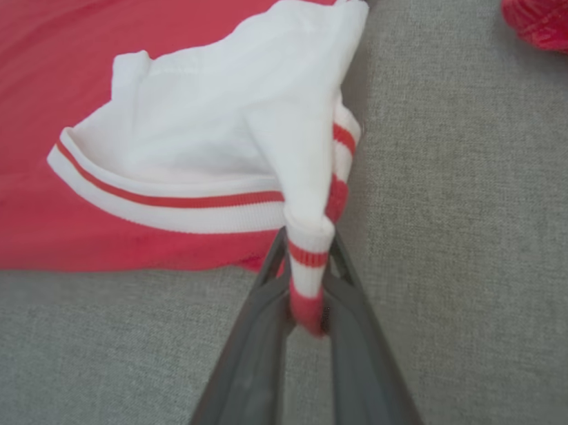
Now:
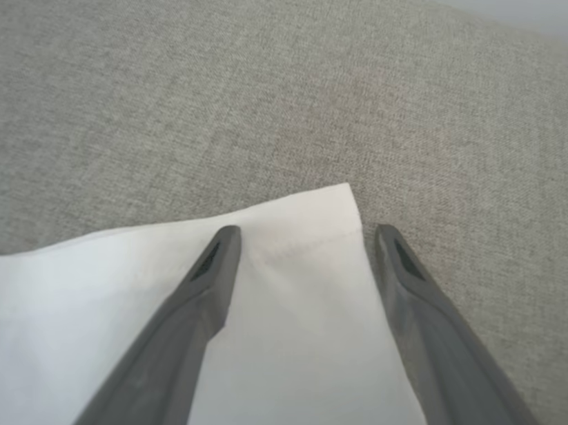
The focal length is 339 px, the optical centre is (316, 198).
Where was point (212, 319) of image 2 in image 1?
on the gripper
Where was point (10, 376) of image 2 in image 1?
out of view
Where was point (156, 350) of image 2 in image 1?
on the gripper
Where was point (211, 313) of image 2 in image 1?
on the gripper
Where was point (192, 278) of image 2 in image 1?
on the gripper
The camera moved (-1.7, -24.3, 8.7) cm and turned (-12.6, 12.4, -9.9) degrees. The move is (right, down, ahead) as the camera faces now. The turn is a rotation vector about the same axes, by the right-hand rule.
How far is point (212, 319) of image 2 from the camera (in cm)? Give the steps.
In image 1: it moves with the camera, so can't triangulate
Depth by eye ≈ 8.0 cm
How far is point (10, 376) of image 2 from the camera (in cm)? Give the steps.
In image 1: out of view, so can't triangulate
Depth by eye ≈ 8.2 cm
